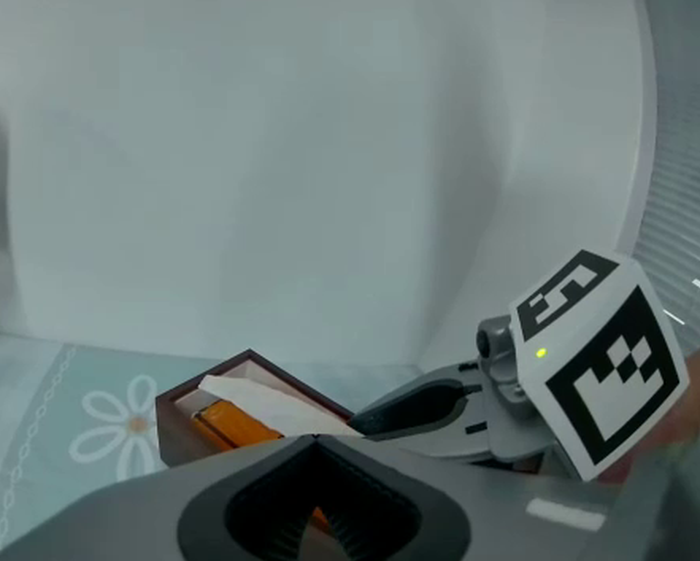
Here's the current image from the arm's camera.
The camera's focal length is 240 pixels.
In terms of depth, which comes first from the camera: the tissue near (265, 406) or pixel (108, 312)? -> tissue near (265, 406)
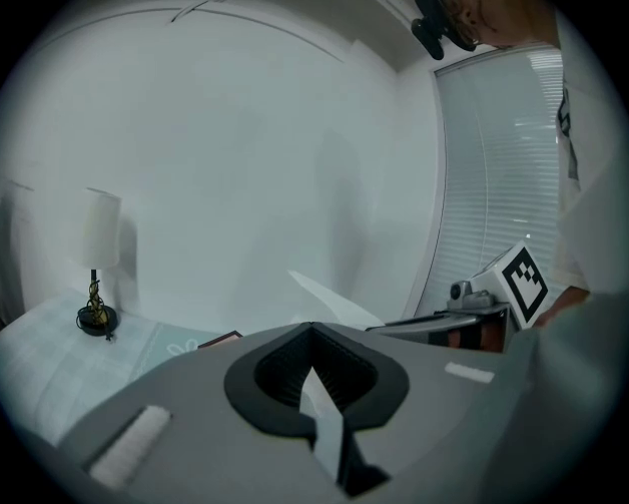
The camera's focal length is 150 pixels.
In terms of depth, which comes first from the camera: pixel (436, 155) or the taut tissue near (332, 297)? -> taut tissue near (332, 297)
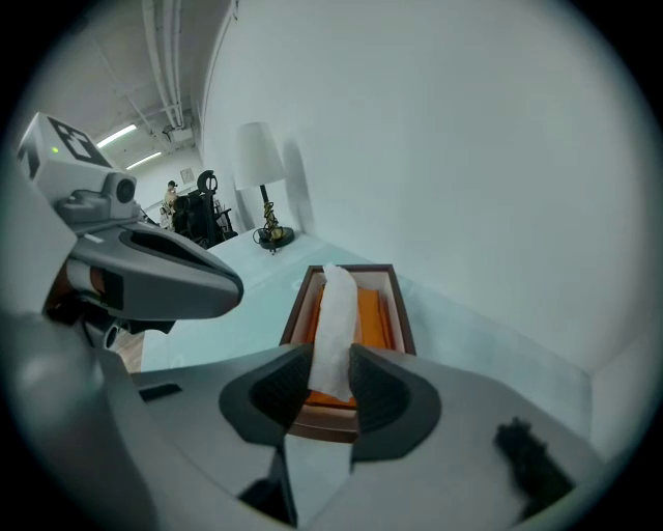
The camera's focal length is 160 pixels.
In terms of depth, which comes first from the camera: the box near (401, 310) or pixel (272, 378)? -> pixel (272, 378)
